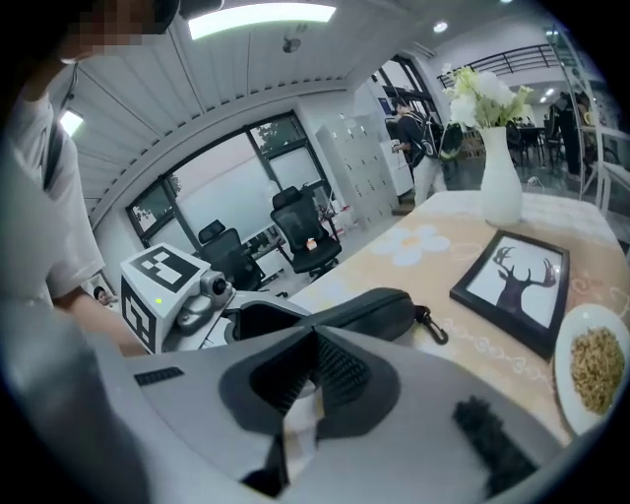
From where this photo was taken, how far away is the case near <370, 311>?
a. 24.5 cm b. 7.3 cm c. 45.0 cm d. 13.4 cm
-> d
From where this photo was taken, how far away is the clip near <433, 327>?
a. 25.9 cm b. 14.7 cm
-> b
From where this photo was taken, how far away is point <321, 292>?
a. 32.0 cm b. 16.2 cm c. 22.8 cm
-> a
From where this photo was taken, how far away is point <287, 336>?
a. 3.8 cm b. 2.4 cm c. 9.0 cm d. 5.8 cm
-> c
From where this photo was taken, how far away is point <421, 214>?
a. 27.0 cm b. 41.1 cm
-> b
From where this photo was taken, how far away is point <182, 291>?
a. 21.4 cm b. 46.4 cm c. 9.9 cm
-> c
